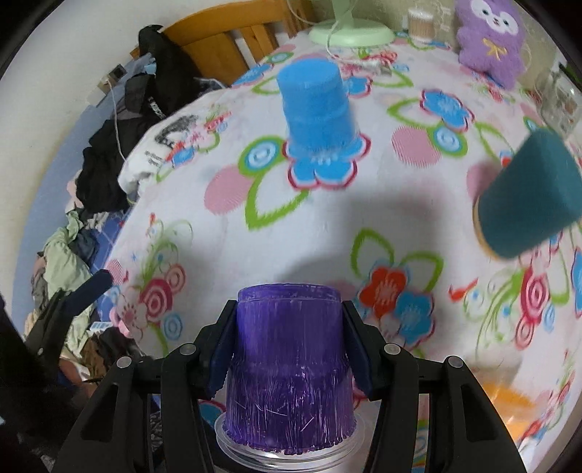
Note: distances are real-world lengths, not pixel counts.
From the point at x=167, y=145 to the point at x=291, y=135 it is 358 mm.
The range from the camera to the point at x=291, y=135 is 205 mm.
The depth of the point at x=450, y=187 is 161 mm.
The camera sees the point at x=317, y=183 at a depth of 198 mm.
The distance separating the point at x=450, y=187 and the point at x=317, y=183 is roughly 128 mm.
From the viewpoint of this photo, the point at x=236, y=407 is 76 mm away.
